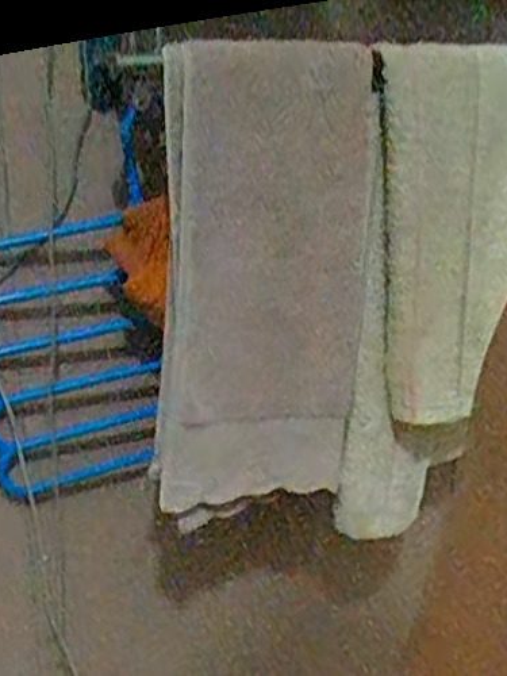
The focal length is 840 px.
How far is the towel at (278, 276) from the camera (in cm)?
61.6
